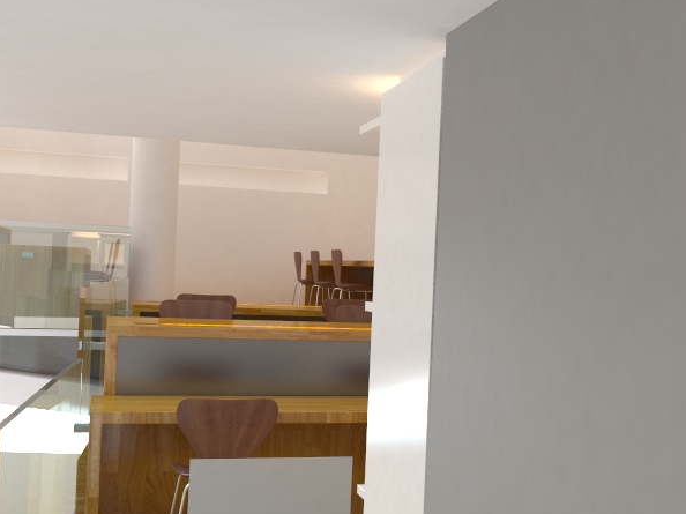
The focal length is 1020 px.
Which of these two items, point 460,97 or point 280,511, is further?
point 280,511

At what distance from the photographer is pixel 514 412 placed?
114 centimetres

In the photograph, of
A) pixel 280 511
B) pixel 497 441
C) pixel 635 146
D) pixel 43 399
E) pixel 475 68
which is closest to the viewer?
pixel 635 146

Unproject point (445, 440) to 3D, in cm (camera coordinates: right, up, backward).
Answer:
(14, -25, -137)

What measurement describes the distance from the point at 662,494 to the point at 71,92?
65.8 inches

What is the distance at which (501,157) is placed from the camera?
1212 millimetres

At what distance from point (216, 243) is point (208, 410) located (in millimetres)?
7692

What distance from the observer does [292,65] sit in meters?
1.74

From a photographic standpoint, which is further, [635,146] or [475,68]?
[475,68]

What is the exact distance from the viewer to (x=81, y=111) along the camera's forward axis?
8.01 ft

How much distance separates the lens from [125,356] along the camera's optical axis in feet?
15.5

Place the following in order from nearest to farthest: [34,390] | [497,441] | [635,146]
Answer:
[635,146] → [497,441] → [34,390]

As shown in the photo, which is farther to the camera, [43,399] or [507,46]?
[43,399]

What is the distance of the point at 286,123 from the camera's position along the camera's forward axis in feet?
8.00

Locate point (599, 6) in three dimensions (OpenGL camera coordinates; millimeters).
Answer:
(248, 242, -974)

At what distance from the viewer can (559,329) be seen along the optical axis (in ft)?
3.38

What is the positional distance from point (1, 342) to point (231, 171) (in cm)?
455

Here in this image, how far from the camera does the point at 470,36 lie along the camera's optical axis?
4.41ft

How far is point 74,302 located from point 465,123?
22.0ft

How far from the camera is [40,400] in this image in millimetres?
3401

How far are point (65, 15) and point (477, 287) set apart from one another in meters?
0.70

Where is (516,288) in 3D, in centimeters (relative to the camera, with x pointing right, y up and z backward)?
(20, -4, -115)

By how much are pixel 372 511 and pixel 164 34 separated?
2.76 ft
